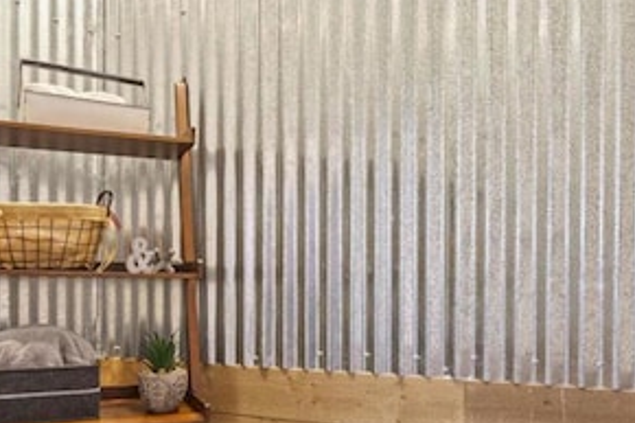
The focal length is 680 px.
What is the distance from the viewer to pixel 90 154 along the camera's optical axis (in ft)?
7.28

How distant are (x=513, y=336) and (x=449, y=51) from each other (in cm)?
76

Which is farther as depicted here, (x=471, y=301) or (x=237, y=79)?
(x=237, y=79)

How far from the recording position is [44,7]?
2.23 metres

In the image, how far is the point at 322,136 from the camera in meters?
2.03

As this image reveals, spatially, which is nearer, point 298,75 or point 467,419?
point 467,419

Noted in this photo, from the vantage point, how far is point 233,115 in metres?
2.19

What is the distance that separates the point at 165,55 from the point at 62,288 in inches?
32.8

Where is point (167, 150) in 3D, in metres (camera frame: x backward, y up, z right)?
(-2.13, 0.18, -0.46)

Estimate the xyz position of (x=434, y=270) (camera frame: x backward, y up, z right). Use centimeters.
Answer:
(-181, -16, 31)

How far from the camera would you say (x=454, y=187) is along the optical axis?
181 centimetres

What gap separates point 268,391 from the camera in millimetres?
2020

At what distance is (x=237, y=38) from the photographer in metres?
2.21

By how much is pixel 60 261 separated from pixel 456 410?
114 cm

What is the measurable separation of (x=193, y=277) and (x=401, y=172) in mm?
657

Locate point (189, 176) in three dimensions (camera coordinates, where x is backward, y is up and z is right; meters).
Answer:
(-2.04, 0.10, -0.38)

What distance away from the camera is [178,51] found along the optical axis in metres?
2.30

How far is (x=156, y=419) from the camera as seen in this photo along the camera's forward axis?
1799mm

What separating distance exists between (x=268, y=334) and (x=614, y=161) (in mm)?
1049

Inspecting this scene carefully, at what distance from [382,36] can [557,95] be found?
518mm

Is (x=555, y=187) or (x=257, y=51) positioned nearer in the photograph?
(x=555, y=187)
